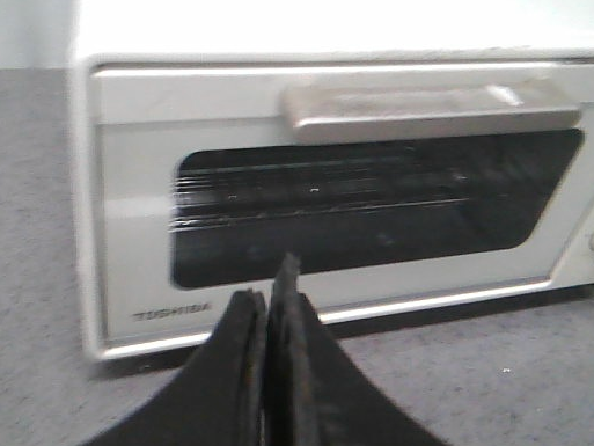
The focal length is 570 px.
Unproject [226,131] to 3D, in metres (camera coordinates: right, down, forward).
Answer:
(-0.031, -0.040, 0.247)

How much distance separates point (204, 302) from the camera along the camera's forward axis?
0.313 metres

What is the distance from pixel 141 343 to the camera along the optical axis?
0.305 meters

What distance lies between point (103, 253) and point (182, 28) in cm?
11.7

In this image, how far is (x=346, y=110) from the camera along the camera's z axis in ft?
0.761

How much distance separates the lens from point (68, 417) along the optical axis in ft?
1.014

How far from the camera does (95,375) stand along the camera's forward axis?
1.084 ft

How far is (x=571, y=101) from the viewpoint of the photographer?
0.269 meters

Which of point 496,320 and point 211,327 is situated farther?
point 496,320

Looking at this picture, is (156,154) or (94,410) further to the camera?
(94,410)

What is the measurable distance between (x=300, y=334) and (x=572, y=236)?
0.330 m

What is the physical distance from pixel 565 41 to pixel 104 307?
0.269m

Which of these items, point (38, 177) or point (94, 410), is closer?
point (94, 410)

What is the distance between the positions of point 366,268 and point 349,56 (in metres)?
0.138

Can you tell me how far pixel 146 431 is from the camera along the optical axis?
0.067 m

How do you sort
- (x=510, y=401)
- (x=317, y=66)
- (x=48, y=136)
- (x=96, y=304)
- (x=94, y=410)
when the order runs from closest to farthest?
(x=317, y=66) → (x=96, y=304) → (x=94, y=410) → (x=510, y=401) → (x=48, y=136)

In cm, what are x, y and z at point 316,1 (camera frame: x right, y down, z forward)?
(1.0, -11.1, 28.4)

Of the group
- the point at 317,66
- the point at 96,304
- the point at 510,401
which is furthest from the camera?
the point at 510,401

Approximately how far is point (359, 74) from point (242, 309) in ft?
0.523

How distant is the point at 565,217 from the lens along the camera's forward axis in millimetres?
365

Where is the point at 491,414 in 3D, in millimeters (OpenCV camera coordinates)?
(115, 113, 348)

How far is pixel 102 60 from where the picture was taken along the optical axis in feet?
0.696

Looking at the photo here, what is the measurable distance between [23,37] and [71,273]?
336 millimetres
